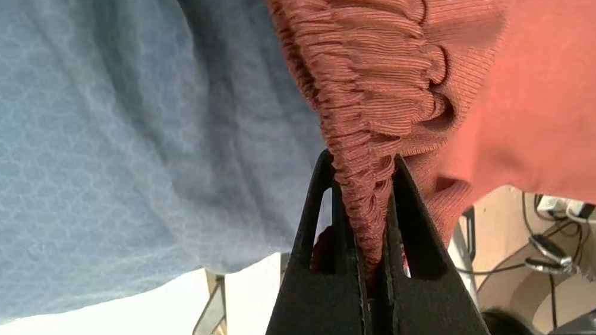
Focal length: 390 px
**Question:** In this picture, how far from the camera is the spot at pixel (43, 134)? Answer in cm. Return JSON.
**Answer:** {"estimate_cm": 15}

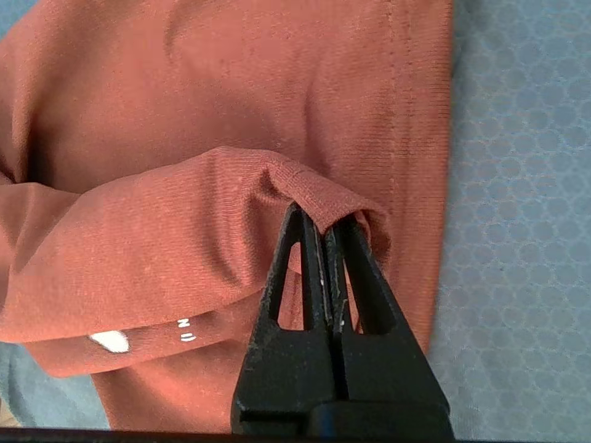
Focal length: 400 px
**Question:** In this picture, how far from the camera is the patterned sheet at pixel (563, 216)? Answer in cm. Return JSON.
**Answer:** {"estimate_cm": 13}

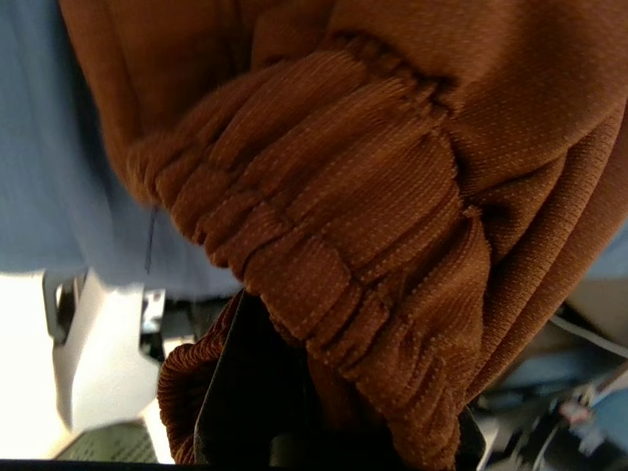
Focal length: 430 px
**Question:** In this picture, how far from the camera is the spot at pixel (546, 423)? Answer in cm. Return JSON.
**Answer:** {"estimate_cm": 56}

